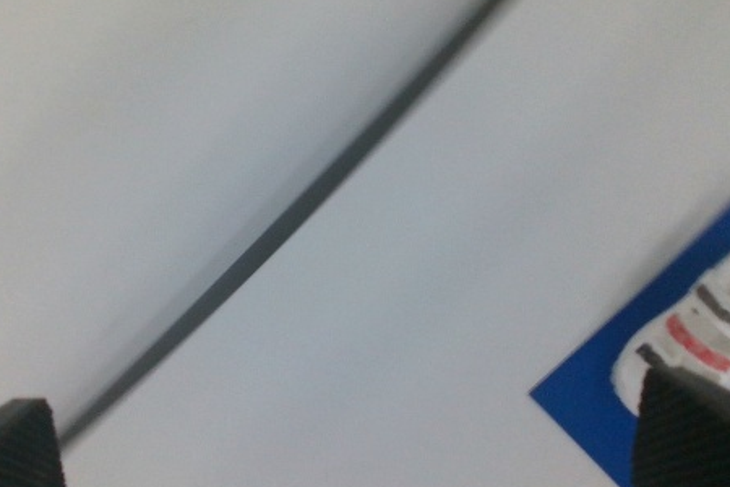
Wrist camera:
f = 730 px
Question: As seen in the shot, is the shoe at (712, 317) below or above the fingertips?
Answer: above

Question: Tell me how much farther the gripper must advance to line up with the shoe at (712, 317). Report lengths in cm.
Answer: 27.7cm

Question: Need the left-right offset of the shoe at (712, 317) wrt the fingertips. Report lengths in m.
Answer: right 0.224m

